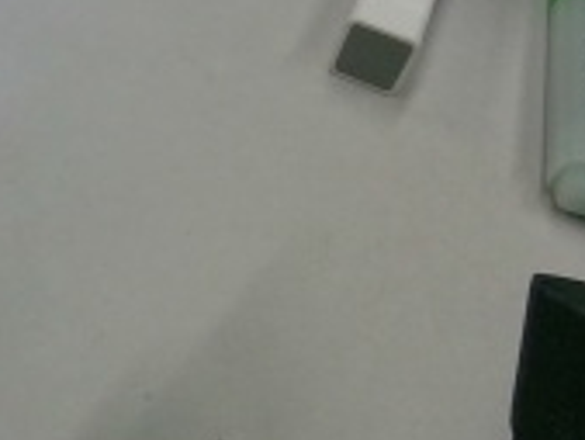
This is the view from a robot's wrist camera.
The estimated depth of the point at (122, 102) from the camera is 19.1 centimeters.
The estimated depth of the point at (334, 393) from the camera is 16.0 centimeters.
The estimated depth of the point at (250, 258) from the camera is 17.4 centimeters.
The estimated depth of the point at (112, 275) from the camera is 16.1 centimeters.
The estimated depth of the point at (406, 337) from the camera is 17.3 centimeters.
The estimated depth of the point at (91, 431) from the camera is 13.9 centimeters.
